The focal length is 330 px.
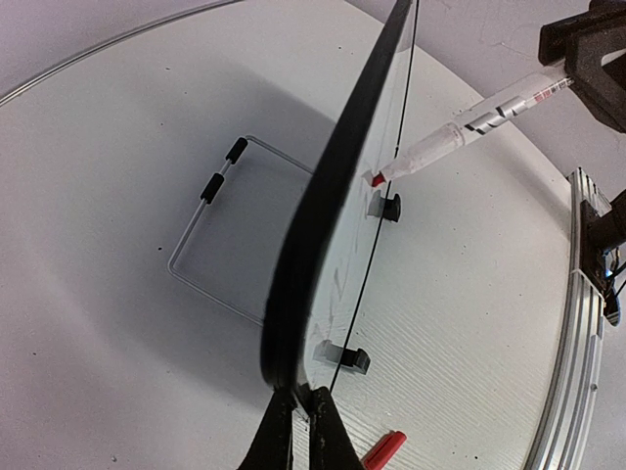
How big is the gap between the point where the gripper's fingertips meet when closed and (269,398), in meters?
0.15

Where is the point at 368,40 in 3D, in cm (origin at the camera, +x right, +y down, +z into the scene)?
(11.5, -33.9, 52.9)

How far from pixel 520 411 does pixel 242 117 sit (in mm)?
444

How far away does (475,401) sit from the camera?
261 mm

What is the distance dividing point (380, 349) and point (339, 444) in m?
0.21

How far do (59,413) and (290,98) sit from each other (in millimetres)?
394

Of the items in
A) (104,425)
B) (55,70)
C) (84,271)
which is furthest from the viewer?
(55,70)

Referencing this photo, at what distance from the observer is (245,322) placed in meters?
0.24

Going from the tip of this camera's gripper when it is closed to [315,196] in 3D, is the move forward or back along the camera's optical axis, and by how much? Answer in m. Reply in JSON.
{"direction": "back", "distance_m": 0.039}

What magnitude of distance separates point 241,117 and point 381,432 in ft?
1.09

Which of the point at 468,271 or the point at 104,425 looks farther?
the point at 468,271

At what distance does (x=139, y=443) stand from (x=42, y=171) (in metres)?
0.25

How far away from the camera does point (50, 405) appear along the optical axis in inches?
6.55

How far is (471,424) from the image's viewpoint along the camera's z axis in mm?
249

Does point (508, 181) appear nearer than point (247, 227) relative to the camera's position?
No

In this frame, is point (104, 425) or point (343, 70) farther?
point (343, 70)

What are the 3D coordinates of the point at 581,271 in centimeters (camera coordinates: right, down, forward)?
(43.1, 6.6, 39.0)

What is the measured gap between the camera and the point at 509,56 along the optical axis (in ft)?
1.65

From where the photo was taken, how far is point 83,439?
0.17 meters

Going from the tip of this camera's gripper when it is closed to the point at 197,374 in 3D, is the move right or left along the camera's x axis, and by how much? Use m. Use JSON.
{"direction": "left", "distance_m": 0.077}

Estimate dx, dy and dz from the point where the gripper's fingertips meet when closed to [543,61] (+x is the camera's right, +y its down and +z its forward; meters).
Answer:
(0.094, -0.118, 0.002)

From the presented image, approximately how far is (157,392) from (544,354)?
1.354 ft

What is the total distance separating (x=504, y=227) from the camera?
0.39 m

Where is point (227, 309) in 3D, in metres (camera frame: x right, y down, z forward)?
(-0.059, 0.062, 0.244)

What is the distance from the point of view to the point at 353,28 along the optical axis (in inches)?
21.16

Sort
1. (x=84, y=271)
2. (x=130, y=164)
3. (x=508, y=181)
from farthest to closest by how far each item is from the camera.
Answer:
(x=508, y=181) → (x=130, y=164) → (x=84, y=271)

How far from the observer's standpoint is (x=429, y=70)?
53.9 cm
